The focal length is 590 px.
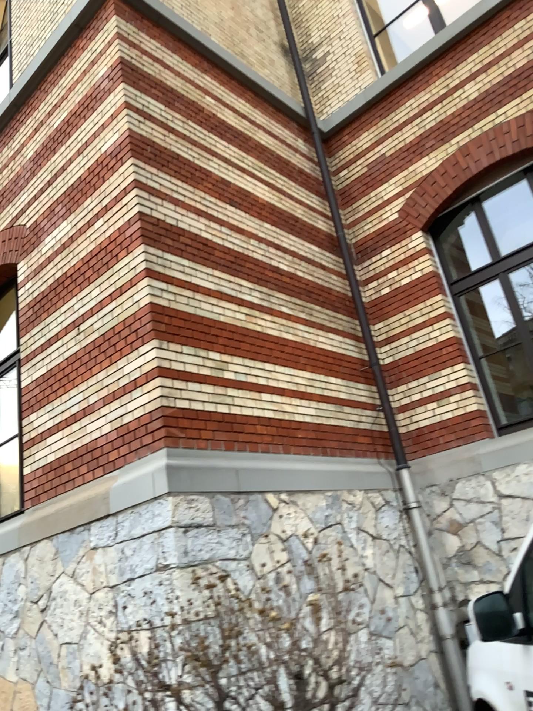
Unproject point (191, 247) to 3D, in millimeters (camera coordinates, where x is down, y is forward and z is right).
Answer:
(-803, 4684, -587)

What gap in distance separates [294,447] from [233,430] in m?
0.61

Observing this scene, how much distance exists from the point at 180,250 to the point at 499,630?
328cm

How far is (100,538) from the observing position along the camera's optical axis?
3.87m

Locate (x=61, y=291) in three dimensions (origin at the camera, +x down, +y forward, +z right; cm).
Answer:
(-47, 493, -171)

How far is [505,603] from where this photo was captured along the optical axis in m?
2.68

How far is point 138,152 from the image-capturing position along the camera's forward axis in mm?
4848

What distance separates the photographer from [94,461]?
434 centimetres

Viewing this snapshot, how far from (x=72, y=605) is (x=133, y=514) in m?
0.82

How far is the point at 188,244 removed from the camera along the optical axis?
4672 mm

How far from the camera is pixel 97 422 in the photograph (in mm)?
4375

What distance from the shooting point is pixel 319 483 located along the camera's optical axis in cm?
464

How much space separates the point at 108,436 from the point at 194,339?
949 millimetres

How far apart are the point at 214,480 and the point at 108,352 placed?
1298 millimetres

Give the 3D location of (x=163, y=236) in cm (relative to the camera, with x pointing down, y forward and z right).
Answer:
(-86, 452, -78)

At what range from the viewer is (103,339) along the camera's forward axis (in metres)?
4.50

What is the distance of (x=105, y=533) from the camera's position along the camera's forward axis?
3.85 m
